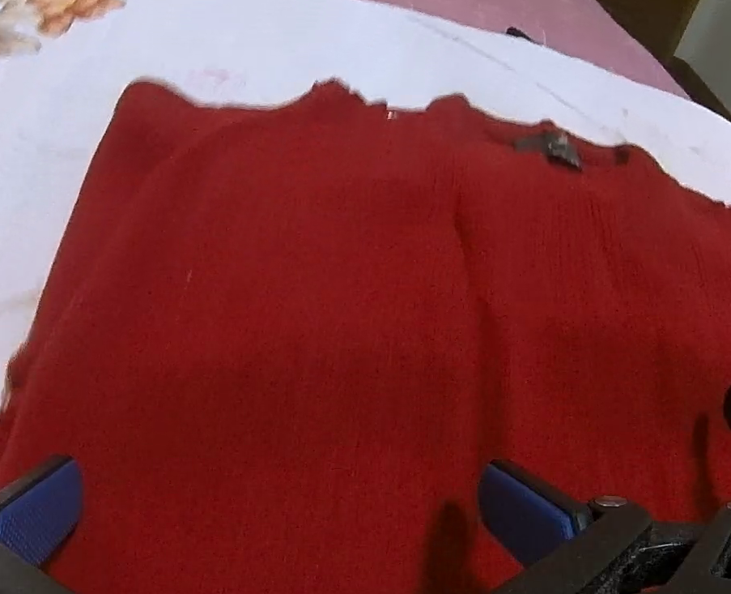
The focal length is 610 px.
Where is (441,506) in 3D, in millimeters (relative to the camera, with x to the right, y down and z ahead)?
(22, 56, 156)

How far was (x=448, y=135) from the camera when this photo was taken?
0.30 m

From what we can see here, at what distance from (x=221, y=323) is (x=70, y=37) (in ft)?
0.81

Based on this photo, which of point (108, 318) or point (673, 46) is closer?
point (108, 318)

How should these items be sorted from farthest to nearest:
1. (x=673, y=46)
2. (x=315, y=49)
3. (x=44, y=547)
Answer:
(x=673, y=46)
(x=315, y=49)
(x=44, y=547)

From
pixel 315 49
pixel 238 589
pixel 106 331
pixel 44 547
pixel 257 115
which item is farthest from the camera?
pixel 315 49

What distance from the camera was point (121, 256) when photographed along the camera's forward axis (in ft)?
0.60

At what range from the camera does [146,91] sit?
0.24 meters

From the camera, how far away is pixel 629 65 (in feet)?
3.84

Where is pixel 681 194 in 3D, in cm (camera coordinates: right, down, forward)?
(18.5, -6.0, 31.5)

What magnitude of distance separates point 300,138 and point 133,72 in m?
0.12

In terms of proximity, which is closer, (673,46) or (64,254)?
(64,254)

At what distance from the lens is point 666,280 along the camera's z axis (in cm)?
25.2

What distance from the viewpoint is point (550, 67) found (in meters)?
0.42

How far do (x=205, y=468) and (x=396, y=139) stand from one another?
0.573 feet

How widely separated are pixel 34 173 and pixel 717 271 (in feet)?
1.08

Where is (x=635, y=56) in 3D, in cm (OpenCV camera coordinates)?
(64.0, -55.3, 122.9)

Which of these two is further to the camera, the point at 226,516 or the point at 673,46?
the point at 673,46

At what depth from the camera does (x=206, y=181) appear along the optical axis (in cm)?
21.5

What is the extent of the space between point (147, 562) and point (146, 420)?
3.9cm

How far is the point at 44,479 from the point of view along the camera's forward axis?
0.353 feet

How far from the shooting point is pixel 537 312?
0.679 feet

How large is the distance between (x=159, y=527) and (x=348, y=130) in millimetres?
188
